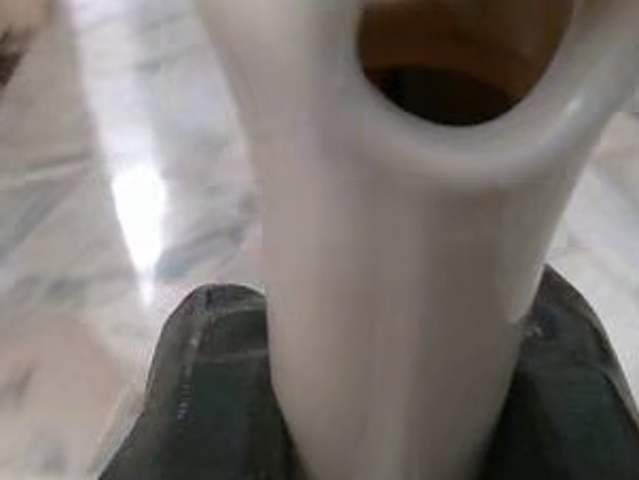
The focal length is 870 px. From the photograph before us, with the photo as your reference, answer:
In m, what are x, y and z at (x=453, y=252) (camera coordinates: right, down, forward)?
(0.009, 0.001, 0.059)

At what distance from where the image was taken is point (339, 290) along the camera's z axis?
61mm

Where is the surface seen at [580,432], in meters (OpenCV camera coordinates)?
(0.021, 0.015, 0.068)

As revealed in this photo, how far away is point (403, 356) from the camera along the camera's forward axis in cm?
6.3

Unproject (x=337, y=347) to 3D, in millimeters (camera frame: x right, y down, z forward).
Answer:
(1, 8, 64)

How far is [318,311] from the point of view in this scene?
6.3 centimetres

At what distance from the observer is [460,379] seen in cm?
6.6

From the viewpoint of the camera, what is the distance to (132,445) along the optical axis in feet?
0.23

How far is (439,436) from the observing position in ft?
0.23

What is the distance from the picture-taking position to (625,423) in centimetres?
6.9

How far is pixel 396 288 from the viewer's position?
6.0 cm

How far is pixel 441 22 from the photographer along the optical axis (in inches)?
2.63
